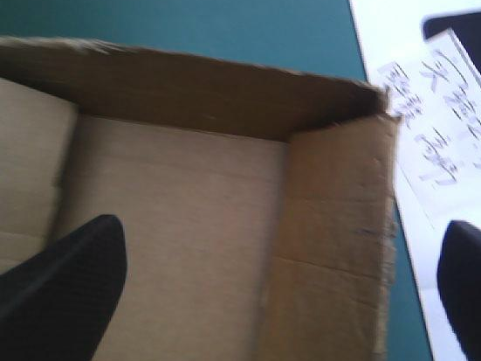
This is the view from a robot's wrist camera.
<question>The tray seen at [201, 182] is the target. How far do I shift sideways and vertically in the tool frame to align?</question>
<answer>Left 5.9 cm, then down 7.3 cm.</answer>
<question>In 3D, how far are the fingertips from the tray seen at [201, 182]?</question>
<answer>20.6 cm.</answer>
